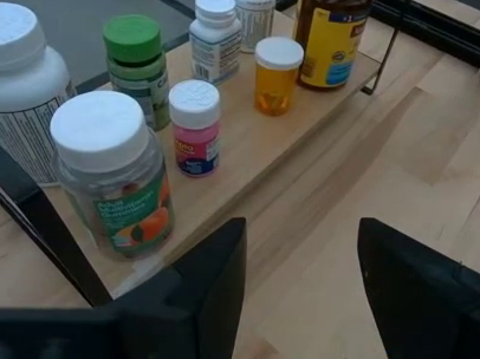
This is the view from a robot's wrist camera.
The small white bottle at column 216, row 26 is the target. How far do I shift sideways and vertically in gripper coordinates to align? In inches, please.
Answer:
left by 2.6 in, then up by 2.5 in
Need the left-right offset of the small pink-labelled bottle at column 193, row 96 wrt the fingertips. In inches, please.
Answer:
left by 2.8 in
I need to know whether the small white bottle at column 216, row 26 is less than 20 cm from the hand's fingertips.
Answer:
no
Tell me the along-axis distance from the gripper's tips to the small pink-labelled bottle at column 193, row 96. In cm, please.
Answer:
19.3 cm
